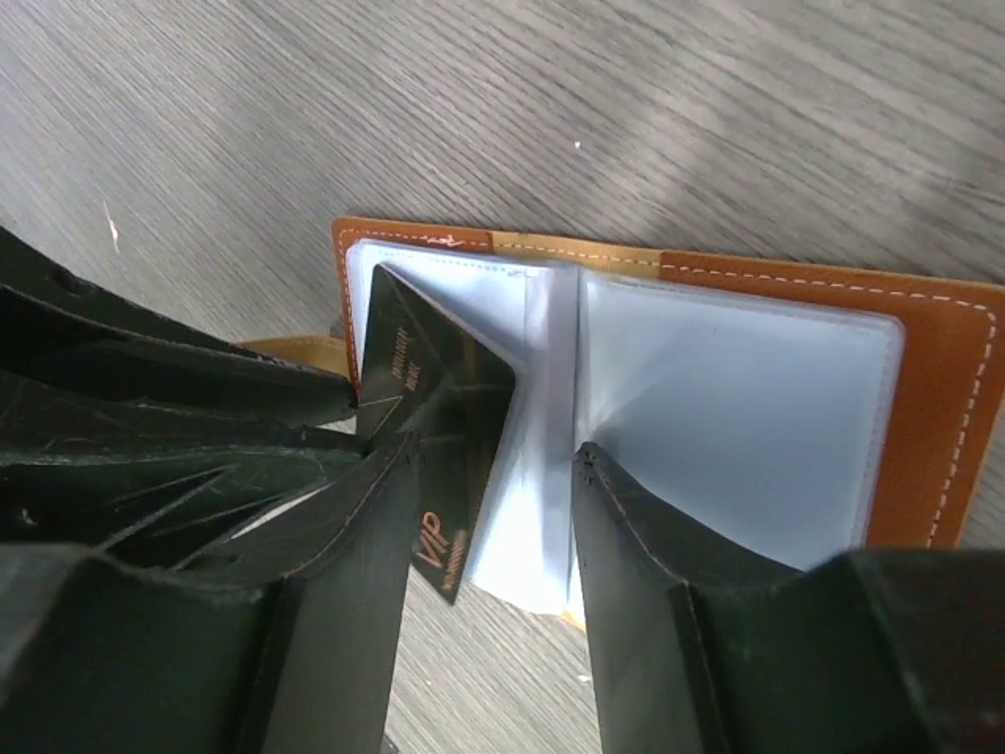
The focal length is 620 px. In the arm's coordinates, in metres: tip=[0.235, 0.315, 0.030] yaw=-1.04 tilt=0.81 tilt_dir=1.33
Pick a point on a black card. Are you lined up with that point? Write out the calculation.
Black card: pixel (434, 384)
Where the gripper would land, going straight down: (503, 445)
Gap right in the image ≈ -0.021 m
Gap up in the image ≈ 0.012 m
Image right, in the arm's axes = (cos(yaw), sin(yaw)) = (cos(-1.04), sin(-1.04)) = (0.506, -0.862)
Image up, in the arm's axes = (-sin(yaw), cos(yaw)) = (0.862, 0.506)
Move = gap right * image right + gap up * image up = -0.021 * (0.506, -0.862) + 0.012 * (0.862, 0.506) = (0.000, 0.024) m
Goal = tip + move = (0.235, 0.315) + (0.000, 0.024) = (0.235, 0.339) m
Distance to move = sqrt(0.000^2 + 0.024^2) = 0.024 m
Lined up (within 0.02 m)? 0.024 >= 0.02, so no
